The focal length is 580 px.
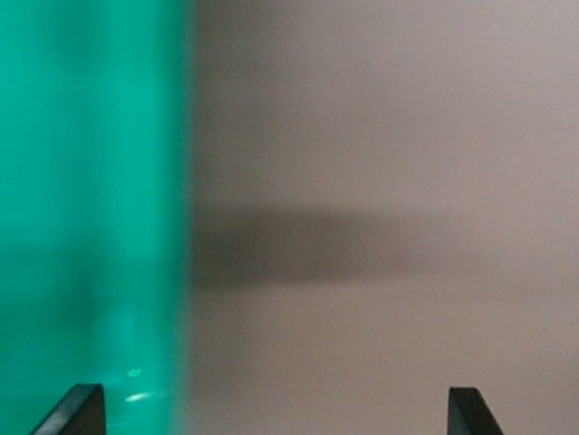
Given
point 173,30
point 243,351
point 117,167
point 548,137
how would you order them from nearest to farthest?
point 173,30
point 117,167
point 548,137
point 243,351

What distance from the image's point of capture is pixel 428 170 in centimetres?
24.0

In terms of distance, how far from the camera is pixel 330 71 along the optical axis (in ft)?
0.703

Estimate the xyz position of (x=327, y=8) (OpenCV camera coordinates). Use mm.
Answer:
(14, -75, 203)

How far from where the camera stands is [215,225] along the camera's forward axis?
235 millimetres

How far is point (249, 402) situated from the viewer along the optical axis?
0.919ft

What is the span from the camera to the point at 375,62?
21.6 centimetres

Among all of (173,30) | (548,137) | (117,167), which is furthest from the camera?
(548,137)

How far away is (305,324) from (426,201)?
0.077 meters

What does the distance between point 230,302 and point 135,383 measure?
50 mm

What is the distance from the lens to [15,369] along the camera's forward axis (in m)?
0.251

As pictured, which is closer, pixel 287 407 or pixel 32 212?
pixel 32 212

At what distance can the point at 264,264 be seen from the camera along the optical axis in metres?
0.248

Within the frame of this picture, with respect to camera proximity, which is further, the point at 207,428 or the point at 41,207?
the point at 207,428

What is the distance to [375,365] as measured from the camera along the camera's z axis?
28.3 cm

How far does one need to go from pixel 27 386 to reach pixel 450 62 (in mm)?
221

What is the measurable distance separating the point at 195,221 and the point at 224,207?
0.012 meters

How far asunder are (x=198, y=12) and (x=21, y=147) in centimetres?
7.9

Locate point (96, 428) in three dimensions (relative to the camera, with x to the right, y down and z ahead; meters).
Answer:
(-0.048, 0.052, 0.151)

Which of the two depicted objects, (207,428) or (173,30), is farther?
(207,428)

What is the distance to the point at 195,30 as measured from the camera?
19.9 cm

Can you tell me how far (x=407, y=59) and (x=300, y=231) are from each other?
82 millimetres

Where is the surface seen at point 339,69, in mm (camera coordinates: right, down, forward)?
(19, -56, 215)
